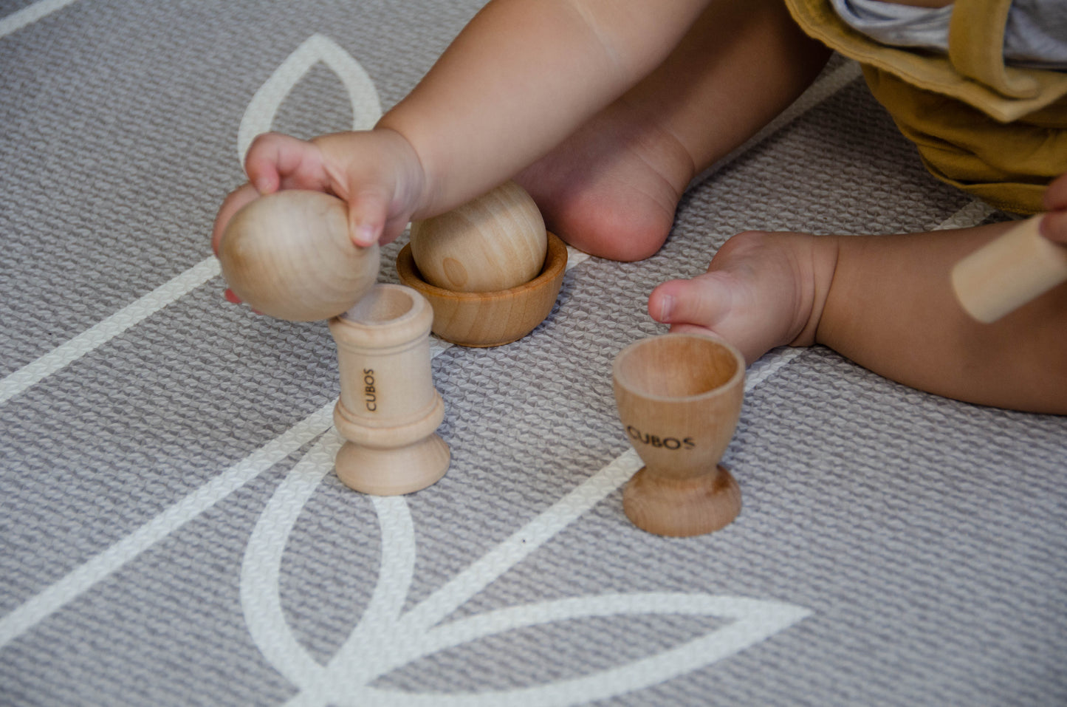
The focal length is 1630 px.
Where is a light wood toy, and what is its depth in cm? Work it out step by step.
Position in the image: (388, 395)
Endpoints: (381, 284), (392, 493)
Size in the image = √((392 − 381)² + (493 − 284)²) = 209 px
Real size ≈ 7.4 cm
Depth = focal length × real size / size in the image = 1630 × 7.4 / 209 = 57.7 cm
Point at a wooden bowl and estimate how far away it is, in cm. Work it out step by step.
Position in the image: (491, 306)
Endpoints: (433, 308), (557, 295)
Size in the image = √((557 − 433)² + (308 − 295)²) = 125 px
Real size ≈ 4.9 cm
Depth = focal length × real size / size in the image = 1630 × 4.9 / 125 = 63.9 cm
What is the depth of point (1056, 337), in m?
0.60
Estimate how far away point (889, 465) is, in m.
0.60
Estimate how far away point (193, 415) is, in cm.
63.2
